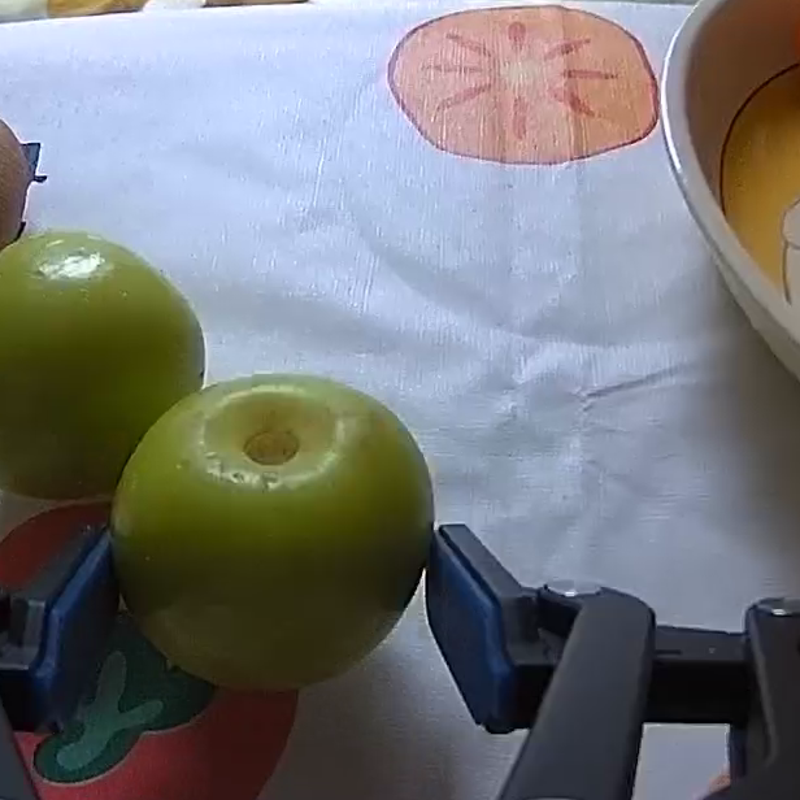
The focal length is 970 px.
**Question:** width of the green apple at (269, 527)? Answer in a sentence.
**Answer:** It's about 44 mm across.

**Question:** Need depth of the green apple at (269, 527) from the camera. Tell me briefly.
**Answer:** Looks like 120 mm.

